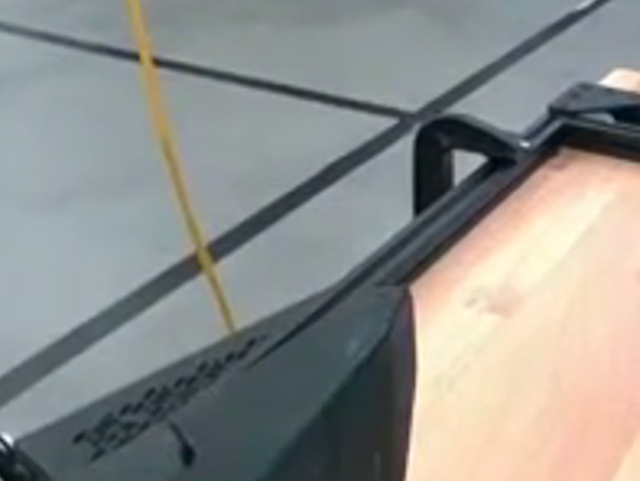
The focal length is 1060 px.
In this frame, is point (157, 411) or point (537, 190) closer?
point (157, 411)

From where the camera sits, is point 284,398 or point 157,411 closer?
point 284,398

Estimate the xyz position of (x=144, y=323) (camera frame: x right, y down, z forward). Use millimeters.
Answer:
(-313, 151, 2136)

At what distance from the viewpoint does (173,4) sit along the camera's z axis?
3.939 m

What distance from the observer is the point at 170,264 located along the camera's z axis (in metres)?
2.328

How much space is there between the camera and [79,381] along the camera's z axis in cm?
199.8

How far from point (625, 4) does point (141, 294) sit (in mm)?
2300

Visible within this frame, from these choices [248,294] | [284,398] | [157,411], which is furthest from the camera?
[248,294]

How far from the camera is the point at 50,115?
3070mm

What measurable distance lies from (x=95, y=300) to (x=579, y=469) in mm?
1841

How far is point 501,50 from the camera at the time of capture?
3.392 meters

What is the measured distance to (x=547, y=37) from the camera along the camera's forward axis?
3.448 metres

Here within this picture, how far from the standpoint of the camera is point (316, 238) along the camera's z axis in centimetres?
239.0

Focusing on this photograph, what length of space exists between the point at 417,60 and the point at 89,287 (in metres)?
1.458

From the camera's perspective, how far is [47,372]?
2025 millimetres

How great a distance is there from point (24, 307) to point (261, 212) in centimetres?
54.8

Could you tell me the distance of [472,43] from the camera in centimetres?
343.5

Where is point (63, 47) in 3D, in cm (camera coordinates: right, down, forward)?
(-79.4, -62.7, 358.7)

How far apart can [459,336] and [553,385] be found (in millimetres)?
63

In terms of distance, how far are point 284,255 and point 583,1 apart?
200.1cm

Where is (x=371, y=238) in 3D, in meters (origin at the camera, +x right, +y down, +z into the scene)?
(0.123, -0.005, 2.372)

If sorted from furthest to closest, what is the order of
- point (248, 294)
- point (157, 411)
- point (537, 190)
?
point (248, 294) → point (537, 190) → point (157, 411)
